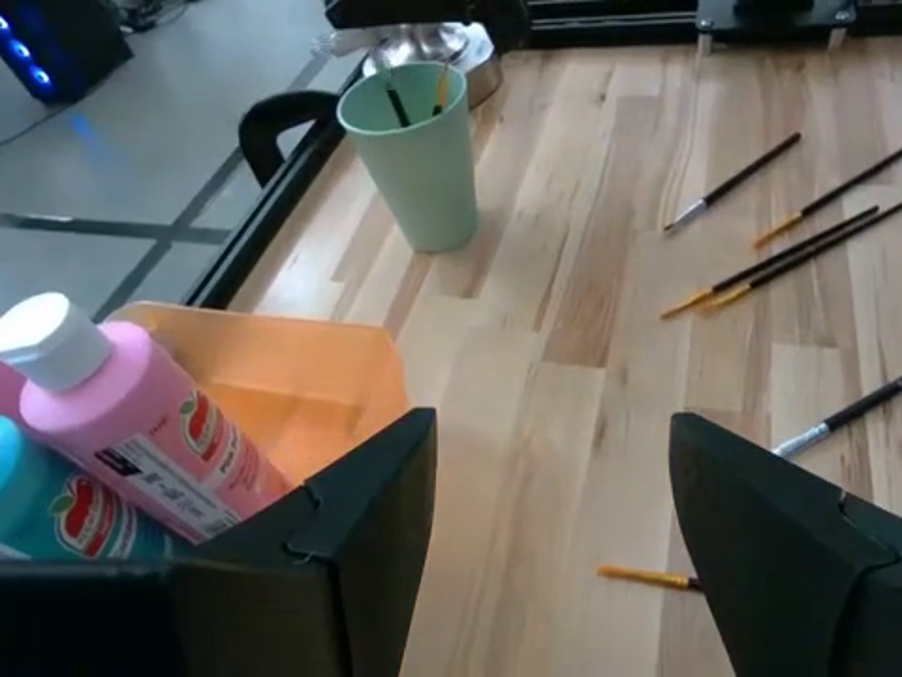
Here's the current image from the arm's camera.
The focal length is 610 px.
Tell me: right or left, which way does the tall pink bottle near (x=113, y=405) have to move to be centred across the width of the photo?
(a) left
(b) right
(b) right

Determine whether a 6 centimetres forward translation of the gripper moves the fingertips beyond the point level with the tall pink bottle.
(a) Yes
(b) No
(b) No

